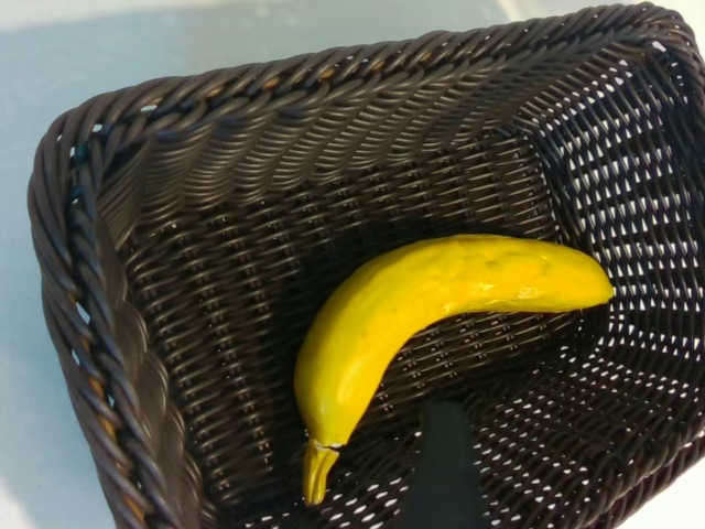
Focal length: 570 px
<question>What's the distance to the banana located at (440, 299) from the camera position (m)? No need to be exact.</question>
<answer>0.28 metres</answer>
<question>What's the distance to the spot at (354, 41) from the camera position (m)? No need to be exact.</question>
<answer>0.32 metres</answer>
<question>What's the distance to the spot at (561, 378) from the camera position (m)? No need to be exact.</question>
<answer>0.33 metres</answer>
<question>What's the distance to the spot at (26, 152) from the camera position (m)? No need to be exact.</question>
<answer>0.26 metres</answer>
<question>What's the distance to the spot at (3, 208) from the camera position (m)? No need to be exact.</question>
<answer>0.26 metres</answer>
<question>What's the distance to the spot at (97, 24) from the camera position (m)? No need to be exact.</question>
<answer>0.27 metres</answer>
